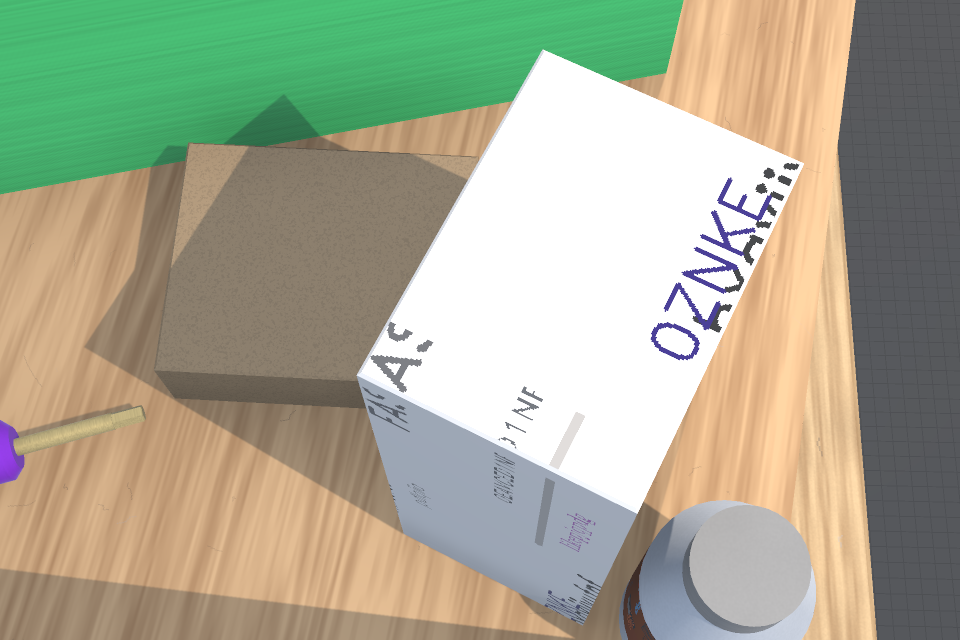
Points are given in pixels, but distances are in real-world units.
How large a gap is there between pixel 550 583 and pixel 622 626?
0.143 ft

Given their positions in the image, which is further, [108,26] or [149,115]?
[149,115]

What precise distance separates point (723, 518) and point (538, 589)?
3.44 inches

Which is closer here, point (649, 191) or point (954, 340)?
point (649, 191)

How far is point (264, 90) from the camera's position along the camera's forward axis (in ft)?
1.470

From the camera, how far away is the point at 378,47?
43.8cm

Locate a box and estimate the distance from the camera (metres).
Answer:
[293,267], 0.432 metres

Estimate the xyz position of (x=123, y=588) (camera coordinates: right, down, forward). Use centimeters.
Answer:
(-11.4, 8.6, 42.8)

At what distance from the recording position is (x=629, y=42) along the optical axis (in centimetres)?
46.7

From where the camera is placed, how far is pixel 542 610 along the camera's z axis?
16.71 inches

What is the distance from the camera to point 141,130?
456 millimetres

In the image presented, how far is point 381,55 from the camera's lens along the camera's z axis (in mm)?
443

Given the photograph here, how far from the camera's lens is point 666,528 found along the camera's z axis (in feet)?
1.185

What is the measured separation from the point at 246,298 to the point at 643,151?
0.177 m

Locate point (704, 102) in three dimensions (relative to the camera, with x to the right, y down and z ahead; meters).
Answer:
(0.082, -0.080, 0.488)

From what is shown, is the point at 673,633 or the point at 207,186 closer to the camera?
the point at 673,633

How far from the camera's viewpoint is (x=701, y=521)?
0.352 meters

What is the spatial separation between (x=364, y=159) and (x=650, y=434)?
20.4cm
